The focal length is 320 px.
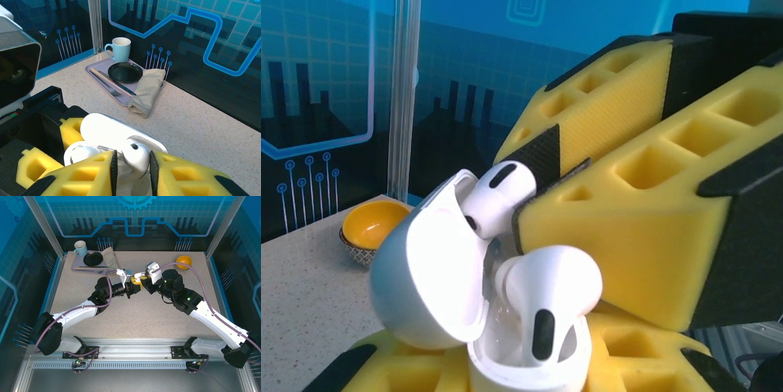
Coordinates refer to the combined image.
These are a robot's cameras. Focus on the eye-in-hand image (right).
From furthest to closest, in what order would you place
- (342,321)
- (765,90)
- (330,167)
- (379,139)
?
(379,139) > (330,167) > (342,321) > (765,90)

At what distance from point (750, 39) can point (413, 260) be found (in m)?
0.103

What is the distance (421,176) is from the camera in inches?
31.98

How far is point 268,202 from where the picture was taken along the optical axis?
54.1 centimetres

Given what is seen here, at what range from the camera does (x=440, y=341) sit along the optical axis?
57mm

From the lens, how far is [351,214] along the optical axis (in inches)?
20.89

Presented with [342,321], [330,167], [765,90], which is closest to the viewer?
[765,90]

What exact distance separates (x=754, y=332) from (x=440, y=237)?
0.718 metres

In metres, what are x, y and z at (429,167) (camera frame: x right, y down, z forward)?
(-0.232, -0.069, 0.796)

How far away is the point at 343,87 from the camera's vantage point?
1.992 ft

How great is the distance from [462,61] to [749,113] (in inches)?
27.38

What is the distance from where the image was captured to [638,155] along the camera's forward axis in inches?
2.54

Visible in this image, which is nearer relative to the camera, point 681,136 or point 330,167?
point 681,136

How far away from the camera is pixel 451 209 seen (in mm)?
66

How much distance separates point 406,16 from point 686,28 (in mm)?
706

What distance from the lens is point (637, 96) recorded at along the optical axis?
89mm

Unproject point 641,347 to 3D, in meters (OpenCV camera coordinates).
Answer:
(0.026, 0.033, 0.068)

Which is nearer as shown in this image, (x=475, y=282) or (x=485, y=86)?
(x=475, y=282)

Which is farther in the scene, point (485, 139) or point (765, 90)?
point (485, 139)

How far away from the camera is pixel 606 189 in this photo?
60 millimetres

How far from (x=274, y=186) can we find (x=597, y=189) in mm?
654

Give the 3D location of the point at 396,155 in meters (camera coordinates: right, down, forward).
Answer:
(-0.308, -0.098, 0.780)

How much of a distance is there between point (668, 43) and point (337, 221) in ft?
2.293
